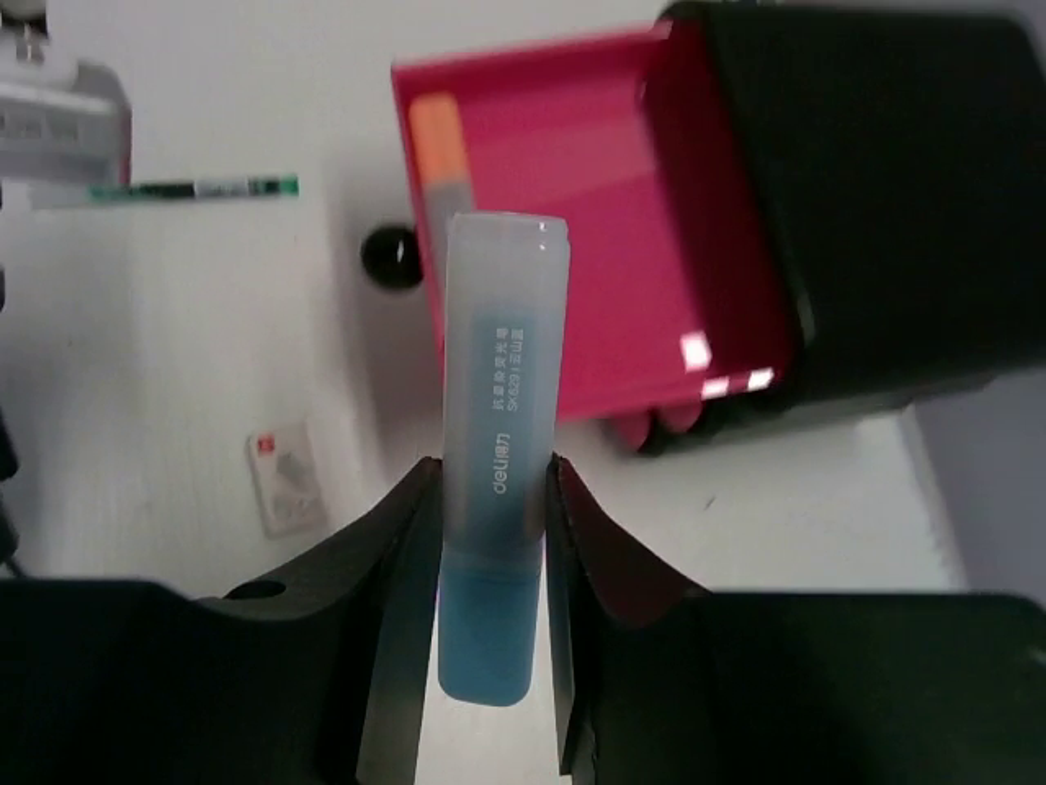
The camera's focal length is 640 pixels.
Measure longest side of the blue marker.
That's around 110 mm.
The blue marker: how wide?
Something like 22 mm.
